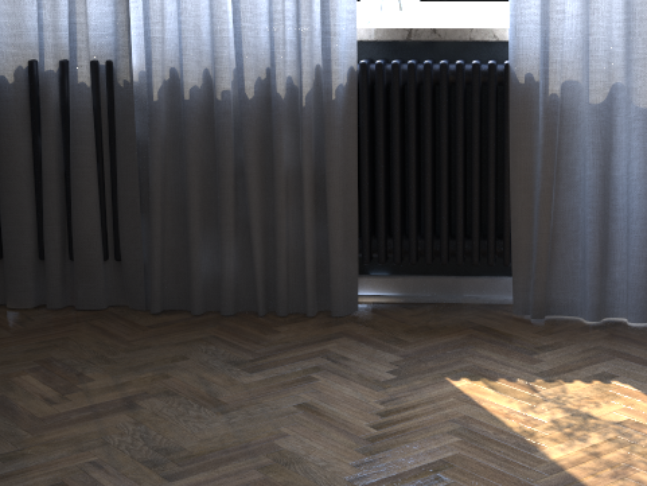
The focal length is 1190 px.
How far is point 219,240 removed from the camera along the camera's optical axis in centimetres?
353

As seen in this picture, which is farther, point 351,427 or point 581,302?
point 581,302

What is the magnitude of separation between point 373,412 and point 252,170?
99 cm

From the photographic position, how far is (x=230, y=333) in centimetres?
340

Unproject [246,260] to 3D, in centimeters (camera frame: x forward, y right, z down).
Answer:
(357, -22, 5)

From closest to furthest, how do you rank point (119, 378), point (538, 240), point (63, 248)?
point (119, 378) < point (538, 240) < point (63, 248)

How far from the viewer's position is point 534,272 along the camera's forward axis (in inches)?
133

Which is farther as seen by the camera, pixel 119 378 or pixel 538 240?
pixel 538 240

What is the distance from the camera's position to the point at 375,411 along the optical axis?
274 centimetres

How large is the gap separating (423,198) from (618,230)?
609 mm

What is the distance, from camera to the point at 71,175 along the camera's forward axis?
358cm

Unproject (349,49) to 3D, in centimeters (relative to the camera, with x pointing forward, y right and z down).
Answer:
(339, 7, -55)

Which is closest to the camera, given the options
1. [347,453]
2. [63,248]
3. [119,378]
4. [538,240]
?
[347,453]

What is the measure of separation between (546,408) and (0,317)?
1.73m

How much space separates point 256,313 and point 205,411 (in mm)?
832

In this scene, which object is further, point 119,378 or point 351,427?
point 119,378

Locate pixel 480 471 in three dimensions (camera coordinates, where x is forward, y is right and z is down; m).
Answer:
(2.38, 0.31, 0.45)

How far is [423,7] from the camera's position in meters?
3.68

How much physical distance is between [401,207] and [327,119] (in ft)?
1.16

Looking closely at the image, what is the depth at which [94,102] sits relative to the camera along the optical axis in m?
3.57

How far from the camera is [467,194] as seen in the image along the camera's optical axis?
3.59 meters

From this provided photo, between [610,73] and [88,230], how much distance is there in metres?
1.58

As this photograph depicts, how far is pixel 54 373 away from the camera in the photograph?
10.2 ft
